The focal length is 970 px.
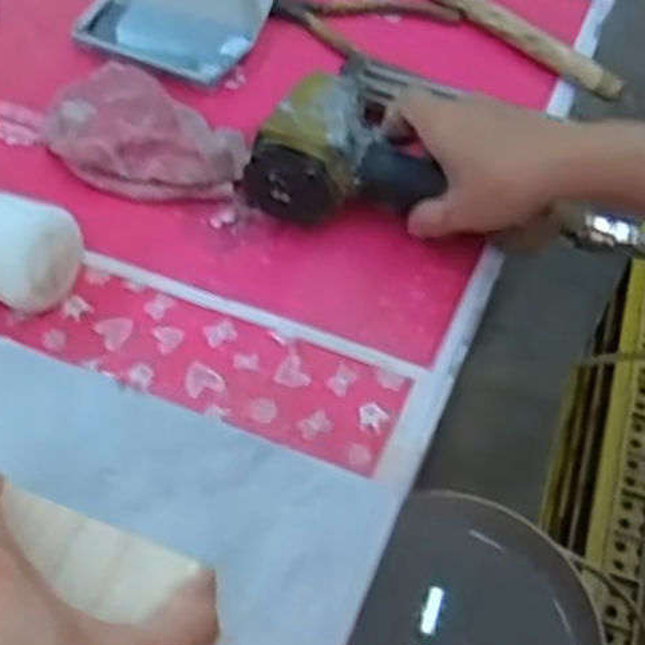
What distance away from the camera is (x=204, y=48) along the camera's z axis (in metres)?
0.747

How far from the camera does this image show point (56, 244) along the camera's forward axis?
0.576 metres

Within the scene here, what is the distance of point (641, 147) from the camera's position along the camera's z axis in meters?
0.507

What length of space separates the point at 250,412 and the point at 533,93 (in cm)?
35.7

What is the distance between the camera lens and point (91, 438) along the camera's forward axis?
531 millimetres

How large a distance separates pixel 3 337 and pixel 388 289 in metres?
0.236

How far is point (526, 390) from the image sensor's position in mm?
1392

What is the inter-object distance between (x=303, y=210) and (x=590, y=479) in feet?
1.641

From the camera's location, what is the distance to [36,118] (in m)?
0.706

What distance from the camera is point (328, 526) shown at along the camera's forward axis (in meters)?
0.503

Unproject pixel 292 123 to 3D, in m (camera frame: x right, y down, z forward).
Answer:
(-0.019, -0.124, 0.612)

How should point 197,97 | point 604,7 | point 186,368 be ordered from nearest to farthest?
point 186,368 → point 197,97 → point 604,7

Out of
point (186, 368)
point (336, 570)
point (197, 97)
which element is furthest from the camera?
point (197, 97)

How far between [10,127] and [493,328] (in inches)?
34.01

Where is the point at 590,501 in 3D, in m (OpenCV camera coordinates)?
(0.262, 0.175, 0.959)

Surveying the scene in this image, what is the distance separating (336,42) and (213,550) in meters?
0.434

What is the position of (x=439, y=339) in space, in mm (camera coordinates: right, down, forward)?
(71, 10, 594)

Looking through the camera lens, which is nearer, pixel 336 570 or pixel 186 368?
pixel 336 570

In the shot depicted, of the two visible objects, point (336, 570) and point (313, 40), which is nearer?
point (336, 570)

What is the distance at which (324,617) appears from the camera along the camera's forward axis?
0.480m

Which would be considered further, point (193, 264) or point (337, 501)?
point (193, 264)

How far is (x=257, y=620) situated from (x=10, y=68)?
1.571 ft

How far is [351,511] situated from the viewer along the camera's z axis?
511 millimetres
